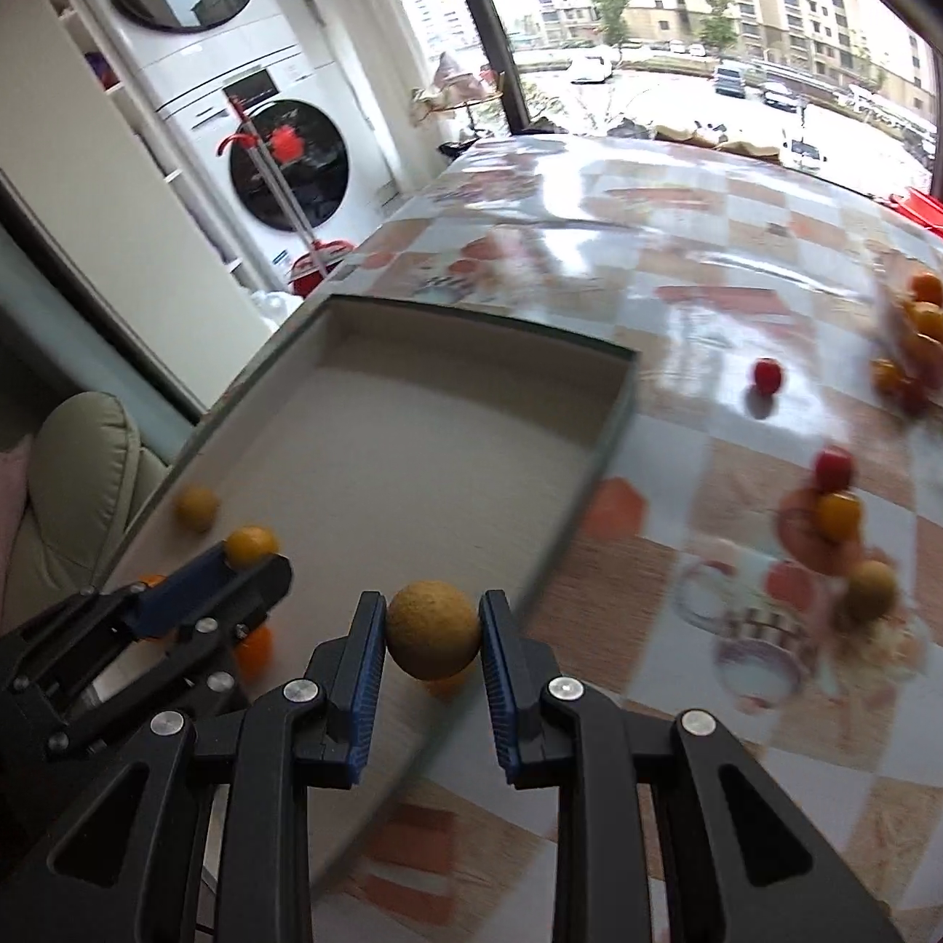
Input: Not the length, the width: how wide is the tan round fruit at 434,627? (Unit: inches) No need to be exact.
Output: 1
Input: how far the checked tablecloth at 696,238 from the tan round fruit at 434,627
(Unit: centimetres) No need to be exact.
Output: 34
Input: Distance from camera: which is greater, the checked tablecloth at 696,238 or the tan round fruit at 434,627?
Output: checked tablecloth
